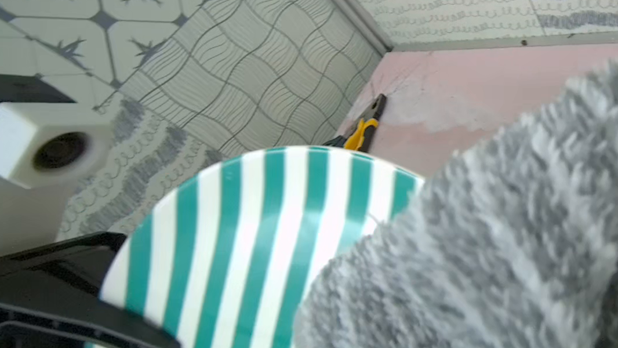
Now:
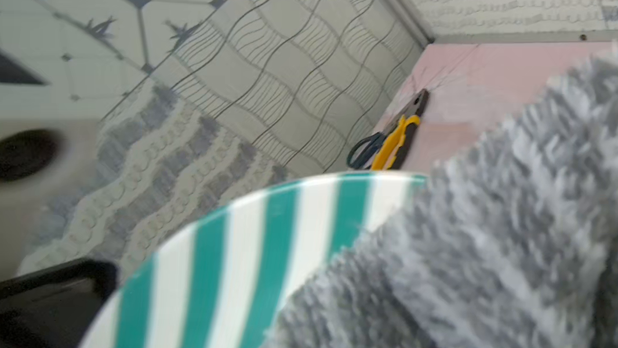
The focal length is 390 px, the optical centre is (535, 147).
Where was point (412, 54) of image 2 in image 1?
[372, 62]
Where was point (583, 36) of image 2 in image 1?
[524, 42]
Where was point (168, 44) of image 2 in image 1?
[134, 61]
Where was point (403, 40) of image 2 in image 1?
[363, 50]
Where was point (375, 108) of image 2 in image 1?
[337, 113]
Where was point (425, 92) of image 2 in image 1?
[382, 97]
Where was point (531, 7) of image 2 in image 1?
[476, 17]
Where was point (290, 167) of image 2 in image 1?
hidden
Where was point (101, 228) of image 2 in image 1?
[75, 232]
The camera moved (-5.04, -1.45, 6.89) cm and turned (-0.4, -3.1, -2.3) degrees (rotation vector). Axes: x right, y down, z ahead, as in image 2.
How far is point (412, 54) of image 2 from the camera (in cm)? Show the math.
Same point in image 1: (372, 62)
Lens distortion: small, but non-square pixels can throw off triangulation
Depth by eye ≈ 79.4 cm
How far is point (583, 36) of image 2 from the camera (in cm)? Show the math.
Same point in image 1: (524, 42)
Lens distortion: small, but non-square pixels can throw off triangulation
Depth by eye ≈ 60.3 cm
